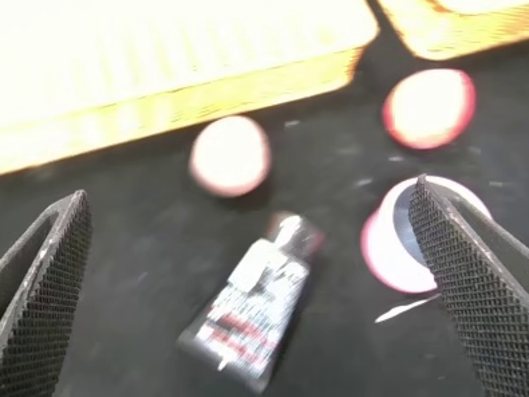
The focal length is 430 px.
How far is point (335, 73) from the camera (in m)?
0.426
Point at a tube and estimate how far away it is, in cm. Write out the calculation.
Pixel: (253, 309)
Edges: (217, 369), (309, 224)
Apparent size = sqrt((309 - 217)^2 + (369 - 224)^2) = 172 px
Real size: about 13.2 cm
Depth = focal length * real size / apparent size = 430 * 13.2 / 172 = 33.0 cm
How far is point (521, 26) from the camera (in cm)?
47.3
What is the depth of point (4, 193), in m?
0.381
